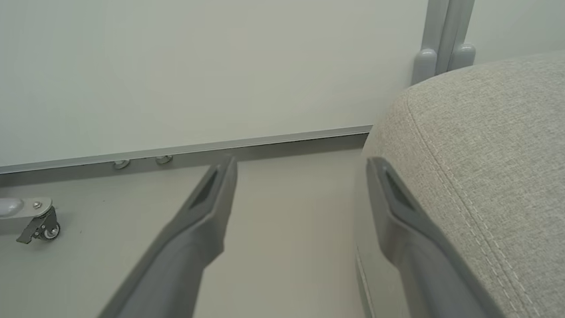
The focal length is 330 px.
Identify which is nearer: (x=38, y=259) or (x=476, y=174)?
(x=476, y=174)

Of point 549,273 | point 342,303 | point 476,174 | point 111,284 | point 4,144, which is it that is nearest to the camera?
point 549,273

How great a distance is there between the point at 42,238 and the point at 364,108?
2.156ft

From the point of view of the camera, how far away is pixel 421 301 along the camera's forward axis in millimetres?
68

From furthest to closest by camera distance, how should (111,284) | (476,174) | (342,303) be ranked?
(111,284) → (342,303) → (476,174)

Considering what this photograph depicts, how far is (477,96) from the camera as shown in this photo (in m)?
0.27

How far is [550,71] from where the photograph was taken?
10.41 inches

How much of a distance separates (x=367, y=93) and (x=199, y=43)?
0.32 m

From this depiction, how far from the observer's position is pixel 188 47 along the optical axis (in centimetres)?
53.6

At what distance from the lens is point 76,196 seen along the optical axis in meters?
0.72

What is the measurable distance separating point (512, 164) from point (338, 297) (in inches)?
14.09

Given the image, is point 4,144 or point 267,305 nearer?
point 267,305

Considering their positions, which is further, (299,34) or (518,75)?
(299,34)

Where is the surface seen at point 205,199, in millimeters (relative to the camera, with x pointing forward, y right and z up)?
(91, -21, -11)

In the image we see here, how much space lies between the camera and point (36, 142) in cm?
65.6

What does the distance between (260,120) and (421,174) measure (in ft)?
1.41

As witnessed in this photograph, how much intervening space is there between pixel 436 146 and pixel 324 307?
13.17 inches

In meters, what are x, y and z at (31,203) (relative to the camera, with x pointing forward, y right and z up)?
(0.613, -0.466, -0.084)

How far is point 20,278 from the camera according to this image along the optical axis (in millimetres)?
589

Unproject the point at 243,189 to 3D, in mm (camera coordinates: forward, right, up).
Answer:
(681, -78, -62)

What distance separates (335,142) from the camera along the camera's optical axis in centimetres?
75.2

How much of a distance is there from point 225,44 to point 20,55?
34.3cm

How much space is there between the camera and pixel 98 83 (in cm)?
57.5
